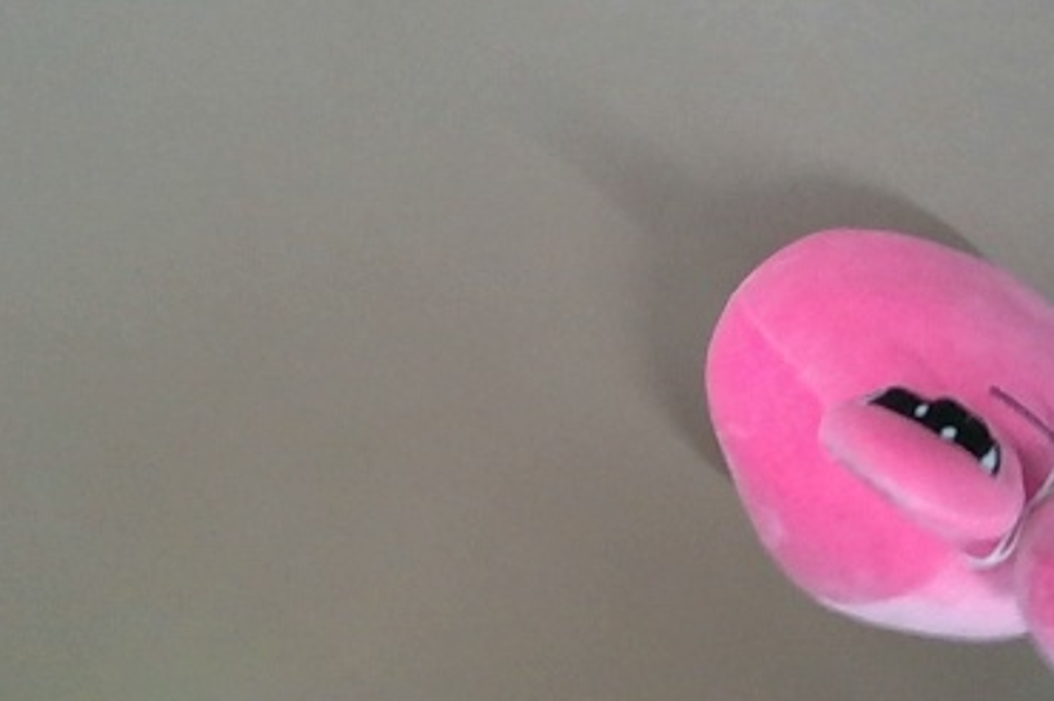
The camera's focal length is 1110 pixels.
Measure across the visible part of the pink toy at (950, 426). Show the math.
Physical span: about 14.0 cm
Endpoints: (889, 625), (999, 270)
Span in pixels = sqrt((999 - 889)^2 + (625 - 270)^2) = 372 px
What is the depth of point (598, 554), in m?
0.559
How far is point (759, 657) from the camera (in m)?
0.558
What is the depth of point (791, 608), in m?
0.547
